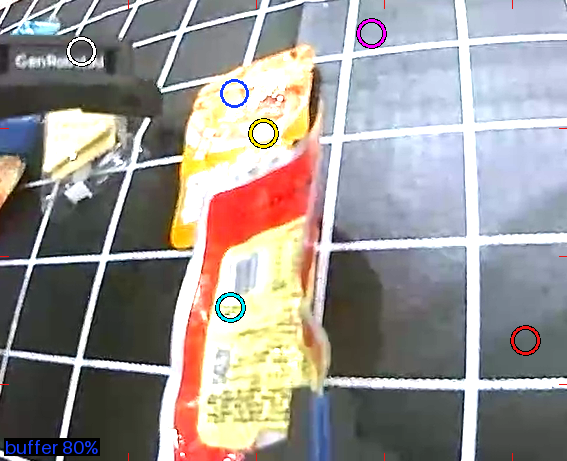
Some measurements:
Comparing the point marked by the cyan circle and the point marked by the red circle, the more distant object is the point marked by the cyan circle.
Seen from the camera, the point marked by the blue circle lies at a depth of 24.0 centimetres.
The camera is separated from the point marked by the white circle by 16.8 centimetres.
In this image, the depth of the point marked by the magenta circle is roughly 23.2 centimetres.
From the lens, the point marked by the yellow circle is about 21.6 centimetres away.
